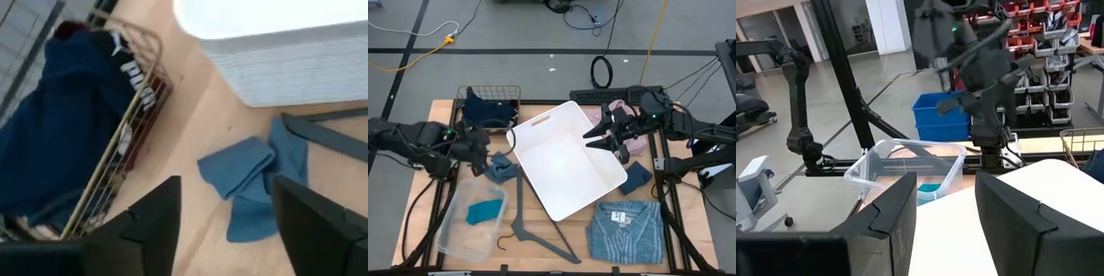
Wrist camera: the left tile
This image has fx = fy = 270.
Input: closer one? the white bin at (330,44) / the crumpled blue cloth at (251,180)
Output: the white bin
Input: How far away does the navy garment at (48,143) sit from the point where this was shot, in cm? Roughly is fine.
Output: 29 centimeters
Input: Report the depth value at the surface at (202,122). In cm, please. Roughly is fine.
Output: 37 centimeters
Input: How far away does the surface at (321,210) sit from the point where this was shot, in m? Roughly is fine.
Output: 0.07 meters
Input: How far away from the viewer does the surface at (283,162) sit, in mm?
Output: 299 millimeters
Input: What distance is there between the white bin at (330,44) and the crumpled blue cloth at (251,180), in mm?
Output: 173 millimeters
